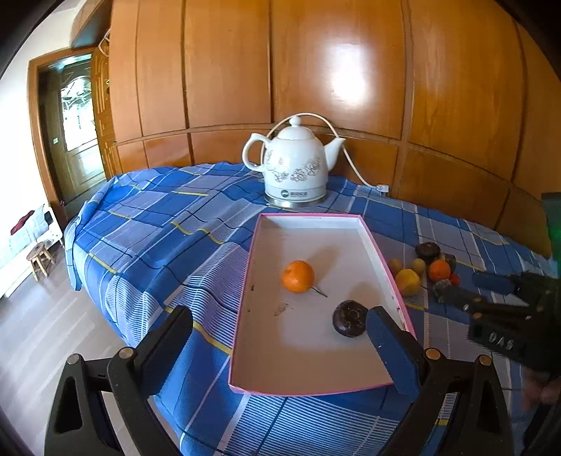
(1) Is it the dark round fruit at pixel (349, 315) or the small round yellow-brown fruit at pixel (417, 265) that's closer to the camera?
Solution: dark round fruit
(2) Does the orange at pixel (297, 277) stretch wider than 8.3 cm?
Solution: No.
